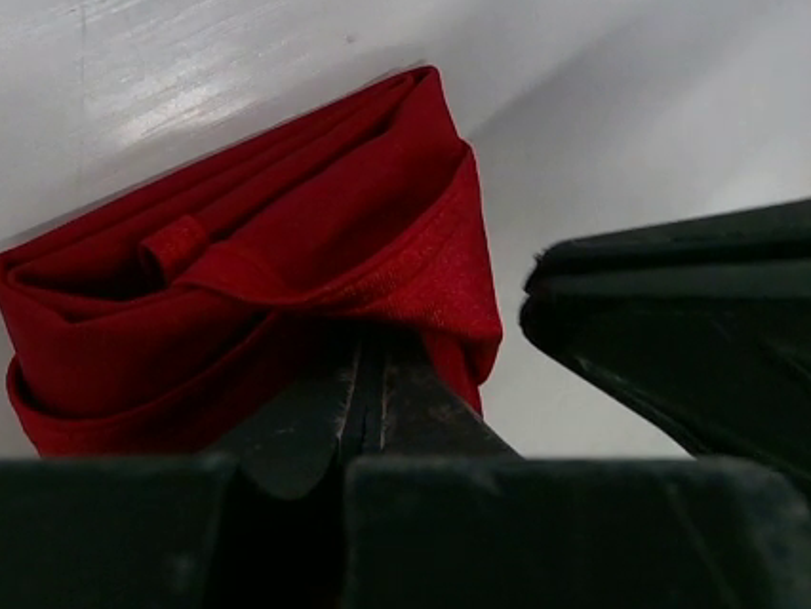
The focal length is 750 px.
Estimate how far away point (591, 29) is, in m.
0.169
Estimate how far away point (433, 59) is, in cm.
14.5
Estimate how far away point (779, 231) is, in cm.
10.8
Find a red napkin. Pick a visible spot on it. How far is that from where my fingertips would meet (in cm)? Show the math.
Where the fingertips would meet: pixel (379, 320), depth ≈ 14.9 cm
Red napkin: pixel (164, 313), depth ≈ 10.9 cm
Ahead = object depth − fingertip depth = 10.9 − 14.9 = -4.0 cm
Right of the fingertips ≈ -3.0 cm
Down from the fingertips ≈ -0.5 cm
Straight-line distance = √(ahead² + right² + down²) = √((-4.0)² + (-3.0)² + (-0.5)²) = 5.0 cm
